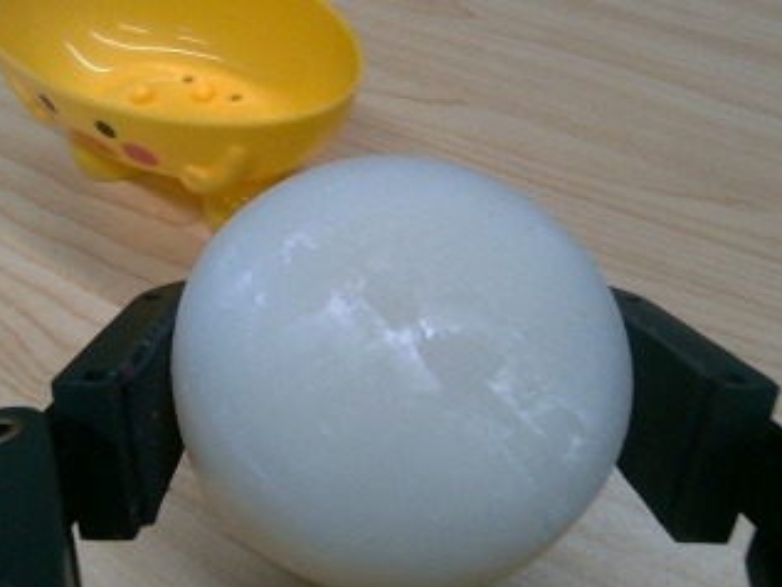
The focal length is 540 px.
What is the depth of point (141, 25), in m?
0.189
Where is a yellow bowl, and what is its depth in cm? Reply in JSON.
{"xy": [196, 92], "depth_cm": 18.5}
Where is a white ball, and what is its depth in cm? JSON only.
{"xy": [403, 358], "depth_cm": 6.6}
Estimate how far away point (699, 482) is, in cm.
7.0
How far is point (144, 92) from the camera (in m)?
0.183
